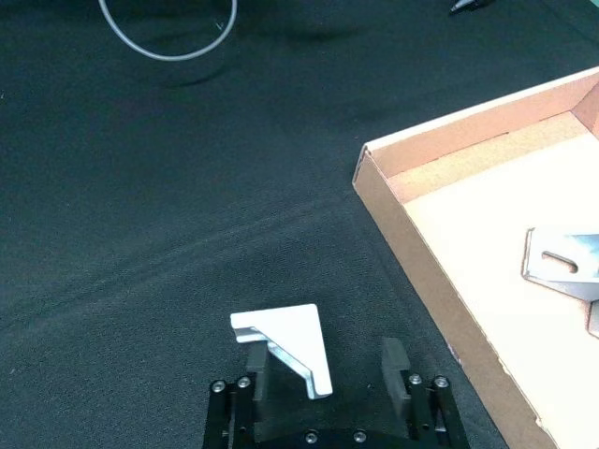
Checking: how far is the angle iron @ column 285, row 341 from my camera right now? Measure in mm. Answer in JSON.
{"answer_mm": 161}
Which has more distance from the camera: point column 475, row 392 or point column 310, row 161? Answer in JSON.
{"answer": "point column 310, row 161"}
what depth is point column 197, row 375 at
Measure in mm. Answer in JSON.
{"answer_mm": 184}
